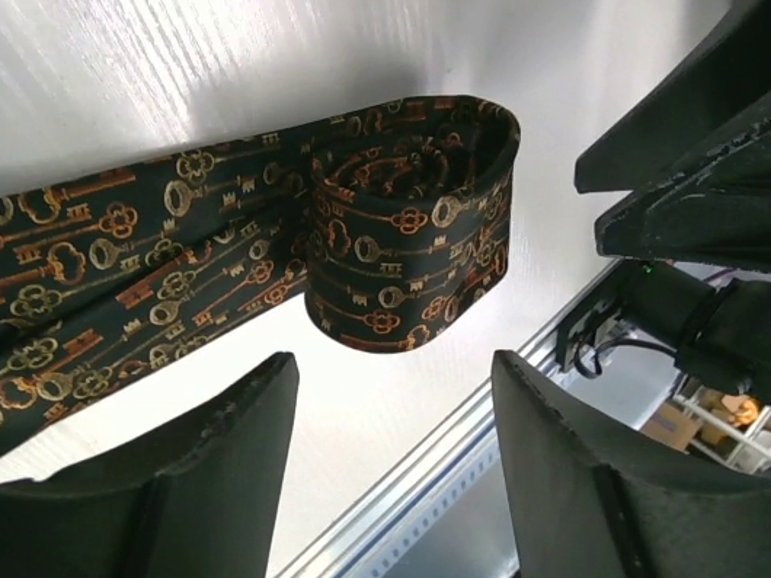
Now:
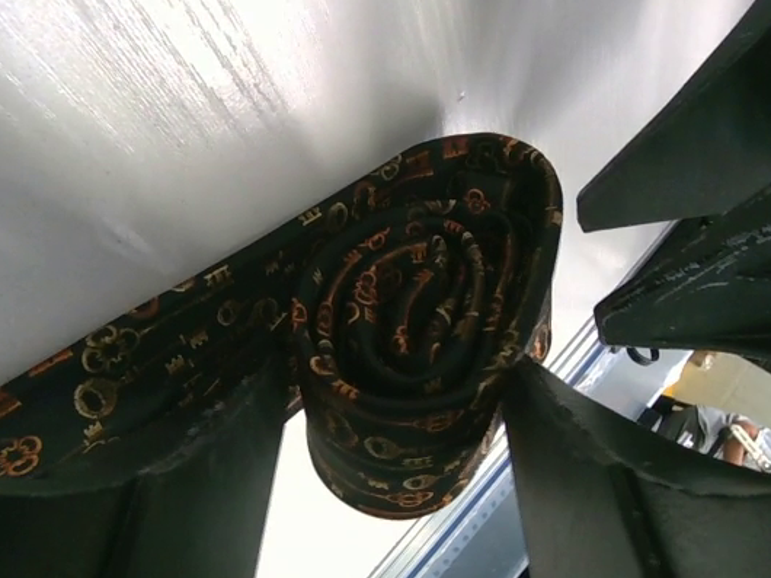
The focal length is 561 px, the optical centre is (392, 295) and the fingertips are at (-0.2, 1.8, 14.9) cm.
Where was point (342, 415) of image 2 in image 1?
[341, 220]
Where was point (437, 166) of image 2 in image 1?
[428, 114]
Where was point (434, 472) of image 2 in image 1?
[402, 287]
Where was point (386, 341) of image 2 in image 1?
[376, 190]
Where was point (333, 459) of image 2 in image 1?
[327, 283]
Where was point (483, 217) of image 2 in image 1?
[453, 148]
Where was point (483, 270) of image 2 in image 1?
[449, 168]
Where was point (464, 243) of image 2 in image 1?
[436, 156]
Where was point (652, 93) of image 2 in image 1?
[595, 118]
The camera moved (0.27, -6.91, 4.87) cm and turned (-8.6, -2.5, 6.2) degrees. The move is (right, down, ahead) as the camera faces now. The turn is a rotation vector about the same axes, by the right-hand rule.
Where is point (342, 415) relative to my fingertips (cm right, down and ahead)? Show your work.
In image 1: (341, 220)
Lens distortion: small
Corrected for the turn = (341, 220) rotated by (8.6, 2.5, -6.2) degrees = (352, 137)
Disparity in y = 137 - 415 = -278 px
Pixels from centre = 137 - 295 = -158 px
Depth = (focal length × move down - pixels from centre × move ahead) / disparity = (561 × (-6.91) - (-158) × 4.87) / (-278) = (-3876.51 - (-769.46)) / (-278) = -3107.05 / (-278) = 11.2 cm
Right of the camera = (x - centre x) × depth / focal length = (342 - 392) × 11.2 / 561 = -1.0 cm
Down from the camera = (y - centre y) × depth / focal length = (415 - 295) × 11.2 / 561 = 2.4 cm
From the fingertips = (right, down, depth) - fingertips = (-1.0, 2.4, 11.2) - (-0.2, 1.8, 14.9) = (-0.8, 0.6, -3.7) cm
Would closing now pinch that exact spot? no
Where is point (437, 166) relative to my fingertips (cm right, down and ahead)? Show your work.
In image 1: (428, 114)
Lens distortion: small
Corrected for the turn = (428, 114) rotated by (8.6, 2.5, -6.2) degrees = (430, 10)
Disparity in y = 10 - 166 = -156 px
Pixels from centre = 10 - 295 = -285 px
Depth = (focal length × move down - pixels from centre × move ahead) / disparity = (561 × (-6.91) - (-285) × 4.87) / (-156) = (-3876.51 - (-1387.95)) / (-156) = -2488.56 / (-156) = 16.0 cm
Right of the camera = (x - centre x) × depth / focal length = (437 - 392) × 16.0 / 561 = 1.3 cm
Down from the camera = (y - centre y) × depth / focal length = (166 - 295) × 16.0 / 561 = -3.7 cm
From the fingertips = (right, down, depth) - fingertips = (1.3, -3.7, 16.0) - (-0.2, 1.8, 14.9) = (1.5, -5.5, 1.1) cm
Would closing now pinch that exact spot? no
